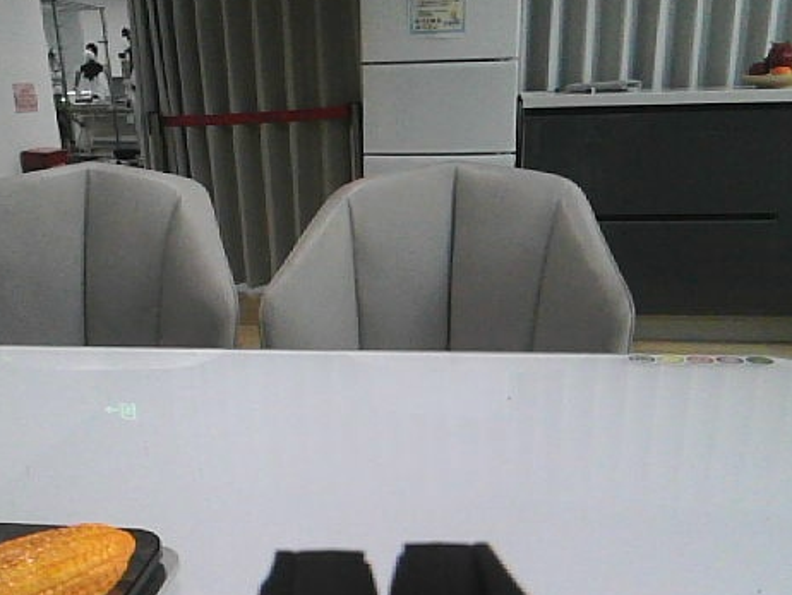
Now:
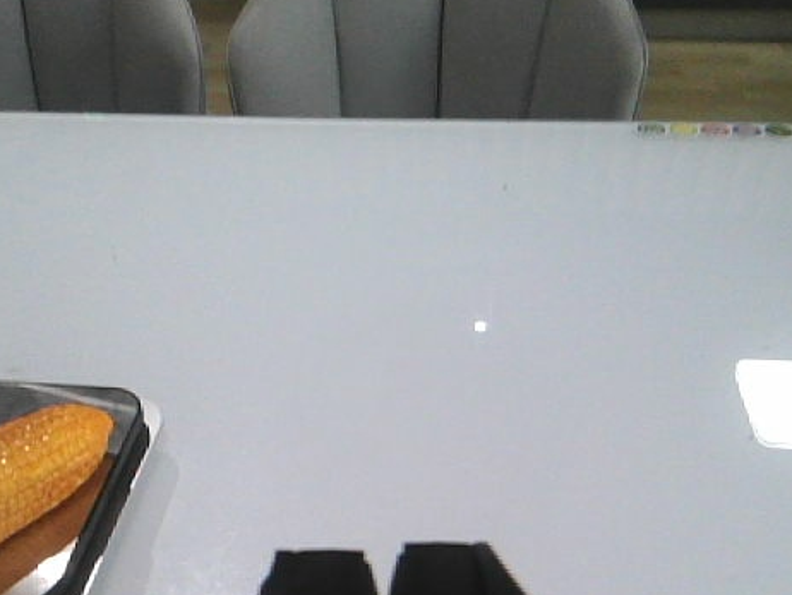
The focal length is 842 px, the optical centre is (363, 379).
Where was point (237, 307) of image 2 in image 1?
[256, 485]
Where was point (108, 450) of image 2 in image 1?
[125, 575]
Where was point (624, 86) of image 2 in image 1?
[615, 333]
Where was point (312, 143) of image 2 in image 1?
[333, 367]
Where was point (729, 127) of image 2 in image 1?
[713, 358]
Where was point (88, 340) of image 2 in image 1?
[112, 509]
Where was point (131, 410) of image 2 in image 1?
[149, 547]
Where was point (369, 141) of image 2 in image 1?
[384, 366]
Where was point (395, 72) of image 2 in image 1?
[408, 328]
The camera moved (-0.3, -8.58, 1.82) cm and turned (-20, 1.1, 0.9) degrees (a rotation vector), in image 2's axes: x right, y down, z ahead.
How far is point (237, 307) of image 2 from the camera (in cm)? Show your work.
Match in image 1: (256, 485)
Lens distortion: small
With the camera's turn undone = (256, 485) rotated by (20, -1.1, -0.9) degrees = (237, 189)
Parallax in y = 189 - 307 = -118 px
Pixels from centre = 189 - 379 = -190 px
Depth = (focal length × move down - pixels from centre × move ahead) / parallax = (842 × (-8.58) - (-190) × 1.82) / (-118) = (-7224.36 - (-345.8)) / (-118) = -6878.56 / (-118) = 58.3 cm
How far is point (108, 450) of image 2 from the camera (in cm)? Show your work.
Match in image 1: (125, 575)
Lens distortion: small
With the camera's turn undone = (125, 575) rotated by (20, -1.1, -0.9) degrees = (113, 281)
Parallax in y = 281 - 450 = -169 px
Pixels from centre = 281 - 379 = -98 px
Depth = (focal length × move down - pixels from centre × move ahead) / parallax = (842 × (-8.58) - (-98) × 1.82) / (-169) = (-7224.36 - (-178.36)) / (-169) = -7046 / (-169) = 41.7 cm
